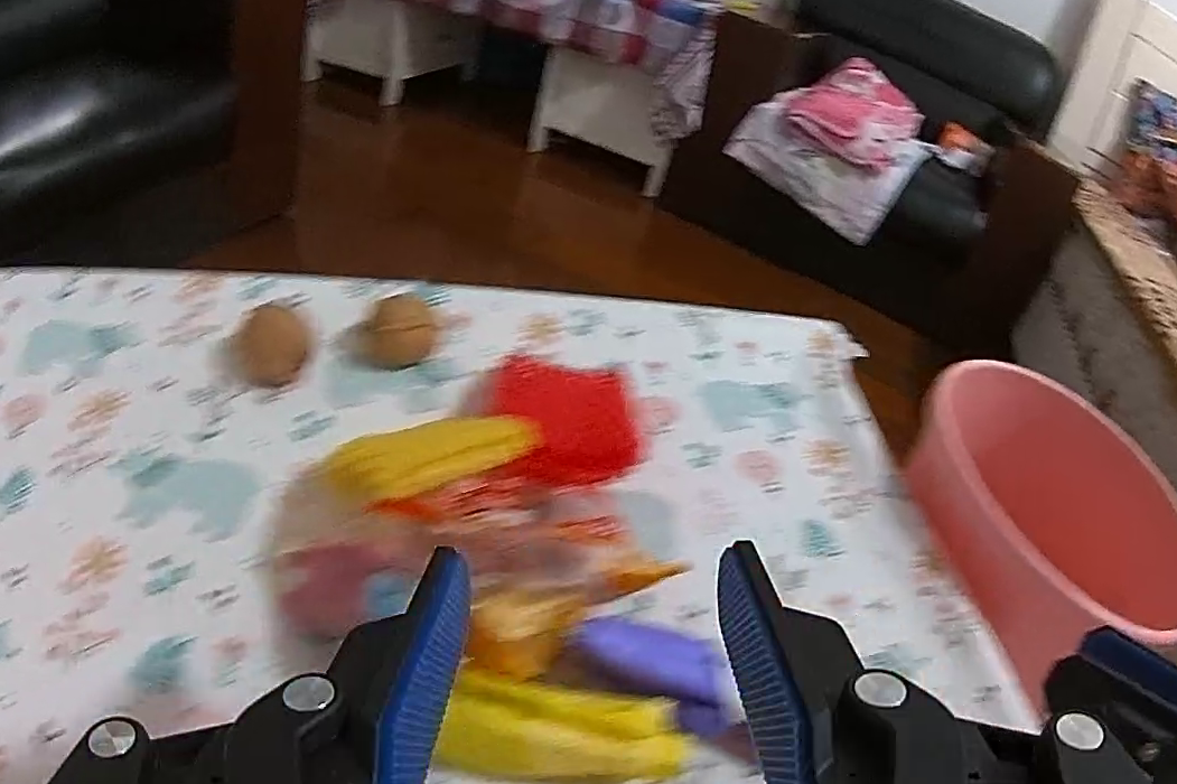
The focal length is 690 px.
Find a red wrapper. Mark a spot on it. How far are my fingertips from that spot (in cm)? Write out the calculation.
Where the fingertips would meet: pixel (597, 570), depth ≈ 13.1 cm
Red wrapper: pixel (564, 414), depth ≈ 27.2 cm
Forward = object depth − fingertip depth = 27.2 − 13.1 = 14.1 cm
Right of the fingertips ≈ -1.3 cm
Down from the fingertips ≈ -2.5 cm
Distance = √(forward² + right² + down²) = √(14.1² + (-1.3)² + (-2.5)²) = 14.4 cm
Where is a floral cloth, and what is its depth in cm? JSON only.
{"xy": [44, 526], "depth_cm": 19.9}
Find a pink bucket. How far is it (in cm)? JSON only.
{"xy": [1065, 514], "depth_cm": 41.5}
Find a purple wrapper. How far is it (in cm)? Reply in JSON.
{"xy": [650, 656], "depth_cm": 20.4}
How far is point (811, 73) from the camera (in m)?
1.581
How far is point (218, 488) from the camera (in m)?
0.241
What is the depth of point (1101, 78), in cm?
145.0
